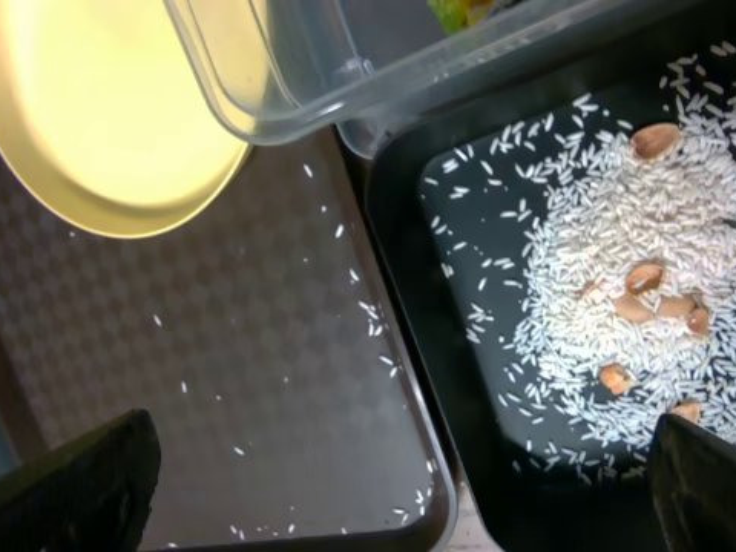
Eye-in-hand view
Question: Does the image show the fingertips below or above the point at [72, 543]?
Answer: Above

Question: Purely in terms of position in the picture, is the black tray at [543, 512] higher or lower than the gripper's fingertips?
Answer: Lower

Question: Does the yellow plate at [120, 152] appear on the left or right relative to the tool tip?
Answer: Left

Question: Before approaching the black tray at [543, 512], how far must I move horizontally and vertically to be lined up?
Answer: 6.6 centimetres to the right, 12.2 centimetres down

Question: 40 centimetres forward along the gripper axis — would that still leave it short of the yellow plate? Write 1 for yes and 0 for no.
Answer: 0

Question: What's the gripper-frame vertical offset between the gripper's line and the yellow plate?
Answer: 2.0 centimetres up

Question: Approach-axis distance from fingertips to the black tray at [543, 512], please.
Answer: 8.9 centimetres

